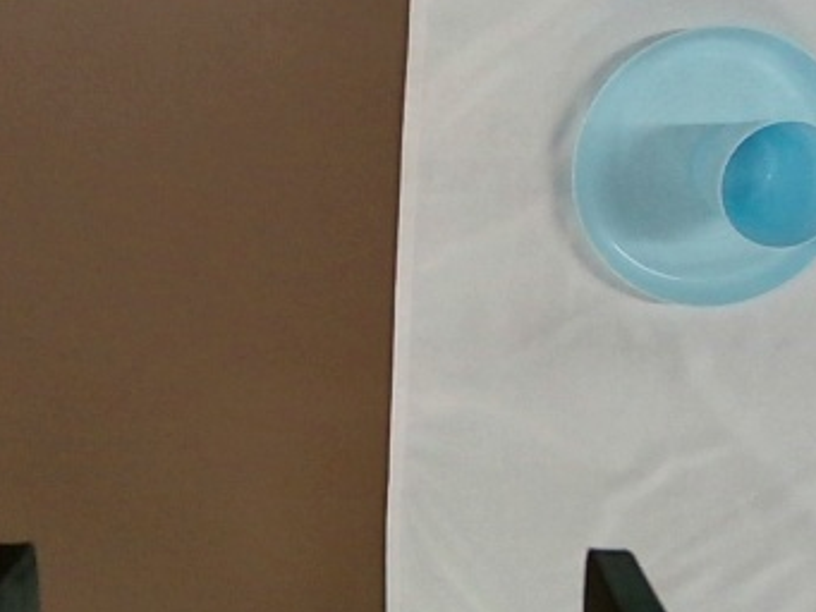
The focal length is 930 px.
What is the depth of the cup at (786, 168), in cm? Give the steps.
True size ~ 7.4 cm
Edges: (786, 123), (786, 247)
Apparent size = 247 - 123 = 124 px
Depth = focal length * true size / apparent size = 930 * 7.4 / 124 = 55.5 cm
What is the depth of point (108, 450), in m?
0.680
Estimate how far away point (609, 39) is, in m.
0.600
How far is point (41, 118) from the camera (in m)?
0.627
